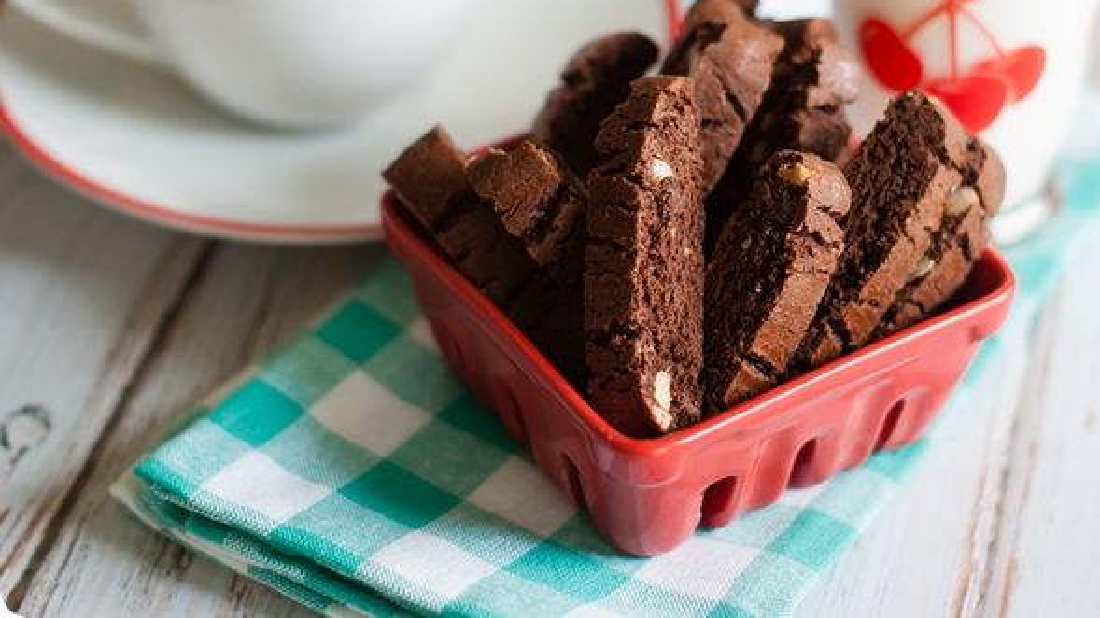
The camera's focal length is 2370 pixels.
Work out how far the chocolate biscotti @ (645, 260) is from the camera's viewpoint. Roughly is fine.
Roughly 48 centimeters.
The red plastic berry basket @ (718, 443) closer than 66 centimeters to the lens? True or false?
true
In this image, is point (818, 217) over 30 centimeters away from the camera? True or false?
true
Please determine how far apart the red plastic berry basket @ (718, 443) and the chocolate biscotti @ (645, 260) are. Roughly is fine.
About 4 centimeters apart.
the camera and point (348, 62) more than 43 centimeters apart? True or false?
true
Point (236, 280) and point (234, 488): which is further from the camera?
point (236, 280)
